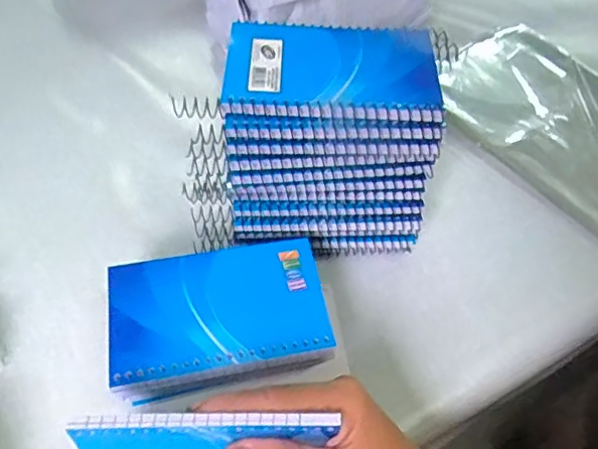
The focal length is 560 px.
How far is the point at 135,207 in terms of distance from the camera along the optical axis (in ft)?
1.467

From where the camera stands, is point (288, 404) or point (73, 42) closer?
point (288, 404)

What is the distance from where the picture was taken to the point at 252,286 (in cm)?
35.6

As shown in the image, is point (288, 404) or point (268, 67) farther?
point (268, 67)

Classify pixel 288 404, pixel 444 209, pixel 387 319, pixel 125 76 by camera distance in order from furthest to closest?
pixel 125 76 → pixel 444 209 → pixel 387 319 → pixel 288 404

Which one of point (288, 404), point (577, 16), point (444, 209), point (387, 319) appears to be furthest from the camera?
point (577, 16)

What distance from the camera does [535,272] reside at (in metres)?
0.426

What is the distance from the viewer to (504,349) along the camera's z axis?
0.384 m

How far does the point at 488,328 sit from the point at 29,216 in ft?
1.161

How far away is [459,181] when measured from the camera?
470 millimetres

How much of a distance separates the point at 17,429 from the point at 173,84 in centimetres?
32.1

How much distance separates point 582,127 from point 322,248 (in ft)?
0.950

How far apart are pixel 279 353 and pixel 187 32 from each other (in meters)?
0.372

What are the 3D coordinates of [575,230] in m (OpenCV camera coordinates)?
(0.217, 0.004, 0.444)

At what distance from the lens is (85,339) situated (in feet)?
1.236

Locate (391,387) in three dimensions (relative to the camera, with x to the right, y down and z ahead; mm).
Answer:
(59, 105, 364)

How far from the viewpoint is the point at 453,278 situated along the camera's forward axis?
418 millimetres

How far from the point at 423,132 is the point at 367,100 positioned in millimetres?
37

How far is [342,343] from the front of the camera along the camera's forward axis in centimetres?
38.4

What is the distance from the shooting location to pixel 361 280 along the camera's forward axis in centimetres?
41.4

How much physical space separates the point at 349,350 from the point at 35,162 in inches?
12.08

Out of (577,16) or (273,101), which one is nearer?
(273,101)

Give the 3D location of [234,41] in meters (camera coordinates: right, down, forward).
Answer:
(-0.041, -0.116, 0.359)
